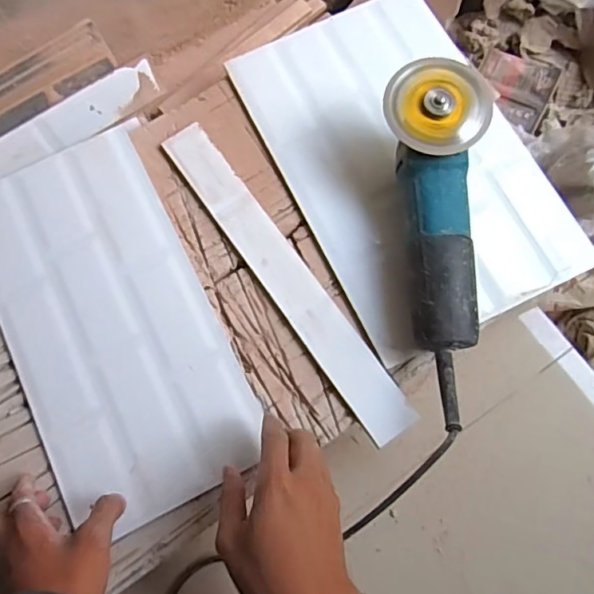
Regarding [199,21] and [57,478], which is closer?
[57,478]

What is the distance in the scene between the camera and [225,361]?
0.533 metres

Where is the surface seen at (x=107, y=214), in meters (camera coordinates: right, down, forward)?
(-0.201, -0.087, 0.572)

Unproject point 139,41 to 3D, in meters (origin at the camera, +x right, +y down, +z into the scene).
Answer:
(-0.193, -0.313, 0.662)

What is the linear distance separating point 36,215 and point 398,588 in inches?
21.02

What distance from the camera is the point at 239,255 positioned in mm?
567

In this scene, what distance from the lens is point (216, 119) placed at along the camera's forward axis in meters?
0.610

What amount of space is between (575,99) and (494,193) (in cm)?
25.4

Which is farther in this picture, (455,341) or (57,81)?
(57,81)

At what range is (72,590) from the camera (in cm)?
38.0

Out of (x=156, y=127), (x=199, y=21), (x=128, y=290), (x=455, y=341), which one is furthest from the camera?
(x=199, y=21)

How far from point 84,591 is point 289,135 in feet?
1.522

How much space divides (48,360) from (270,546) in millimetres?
293

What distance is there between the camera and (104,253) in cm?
56.1

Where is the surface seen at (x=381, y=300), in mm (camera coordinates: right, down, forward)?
(85, 4, 544)

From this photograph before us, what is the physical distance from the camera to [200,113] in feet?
2.005

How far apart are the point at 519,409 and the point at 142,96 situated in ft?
1.802

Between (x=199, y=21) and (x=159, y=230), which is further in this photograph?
(x=199, y=21)

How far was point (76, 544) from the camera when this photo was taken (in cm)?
39.6

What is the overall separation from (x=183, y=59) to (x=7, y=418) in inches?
19.32

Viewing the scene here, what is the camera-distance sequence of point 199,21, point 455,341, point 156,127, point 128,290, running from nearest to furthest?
1. point 455,341
2. point 128,290
3. point 156,127
4. point 199,21

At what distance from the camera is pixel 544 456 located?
1.904ft

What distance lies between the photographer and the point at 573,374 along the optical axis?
591 millimetres
